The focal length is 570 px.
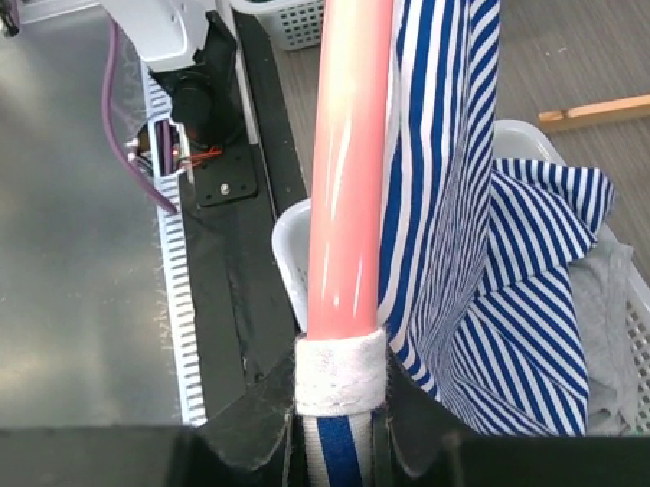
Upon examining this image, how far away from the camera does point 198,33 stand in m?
0.539

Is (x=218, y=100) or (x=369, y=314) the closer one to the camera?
(x=369, y=314)

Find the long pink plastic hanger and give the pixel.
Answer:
(350, 124)

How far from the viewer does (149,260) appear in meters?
0.632

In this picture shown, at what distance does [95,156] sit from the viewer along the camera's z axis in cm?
69.8

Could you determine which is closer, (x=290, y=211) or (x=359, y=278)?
(x=359, y=278)

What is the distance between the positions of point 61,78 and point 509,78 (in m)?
0.564

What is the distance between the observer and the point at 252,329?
1.909ft

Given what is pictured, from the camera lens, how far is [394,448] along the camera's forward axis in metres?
0.073

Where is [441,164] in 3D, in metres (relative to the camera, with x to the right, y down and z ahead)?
(0.032, -0.022, 0.156)

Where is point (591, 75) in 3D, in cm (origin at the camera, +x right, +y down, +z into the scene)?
(31.0, -19.5, 64.9)

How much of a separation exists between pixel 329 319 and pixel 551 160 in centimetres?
45.7

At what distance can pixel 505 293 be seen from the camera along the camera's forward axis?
1.339 feet

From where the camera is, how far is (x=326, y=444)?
0.088m

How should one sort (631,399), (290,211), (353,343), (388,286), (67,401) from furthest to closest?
(67,401), (290,211), (631,399), (388,286), (353,343)

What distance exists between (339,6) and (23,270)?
25.68 inches

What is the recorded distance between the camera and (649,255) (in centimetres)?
55.3

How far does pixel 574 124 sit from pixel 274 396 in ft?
2.016
